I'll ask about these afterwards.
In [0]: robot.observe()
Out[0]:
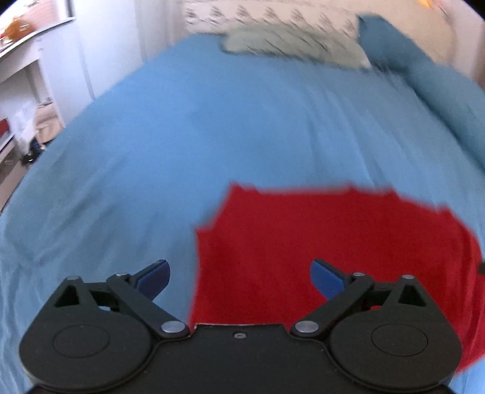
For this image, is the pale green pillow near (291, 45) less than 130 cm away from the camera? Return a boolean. True
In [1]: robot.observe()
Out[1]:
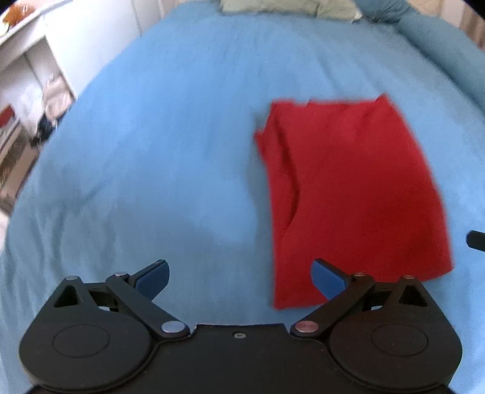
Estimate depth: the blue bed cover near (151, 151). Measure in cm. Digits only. 26.6
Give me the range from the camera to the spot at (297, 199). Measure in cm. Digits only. 21.9
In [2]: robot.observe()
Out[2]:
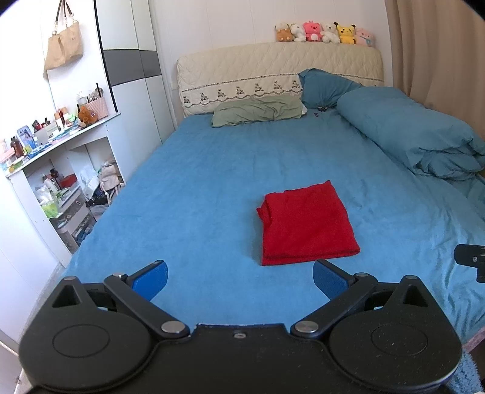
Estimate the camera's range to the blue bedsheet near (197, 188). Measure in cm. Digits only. 77.7
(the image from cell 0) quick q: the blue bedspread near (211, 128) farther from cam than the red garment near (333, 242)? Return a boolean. True
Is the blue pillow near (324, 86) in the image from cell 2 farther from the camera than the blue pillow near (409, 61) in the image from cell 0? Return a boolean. True
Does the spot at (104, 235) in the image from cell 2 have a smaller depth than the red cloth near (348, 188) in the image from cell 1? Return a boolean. False
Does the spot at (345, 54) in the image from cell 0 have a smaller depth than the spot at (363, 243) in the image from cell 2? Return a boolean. False
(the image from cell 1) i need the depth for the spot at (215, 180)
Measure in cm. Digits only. 23.9
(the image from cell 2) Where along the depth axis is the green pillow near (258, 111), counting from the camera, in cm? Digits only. 137.6
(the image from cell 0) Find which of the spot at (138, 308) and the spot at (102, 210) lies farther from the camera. spot at (102, 210)
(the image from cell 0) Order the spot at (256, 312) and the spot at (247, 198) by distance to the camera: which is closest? spot at (256, 312)
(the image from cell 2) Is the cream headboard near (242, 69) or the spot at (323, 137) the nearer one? spot at (323, 137)
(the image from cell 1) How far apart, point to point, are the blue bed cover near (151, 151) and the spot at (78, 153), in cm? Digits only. 13.9
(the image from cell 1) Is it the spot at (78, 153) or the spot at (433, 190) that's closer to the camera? spot at (433, 190)
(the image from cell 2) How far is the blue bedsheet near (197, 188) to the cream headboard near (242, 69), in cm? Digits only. 131.9
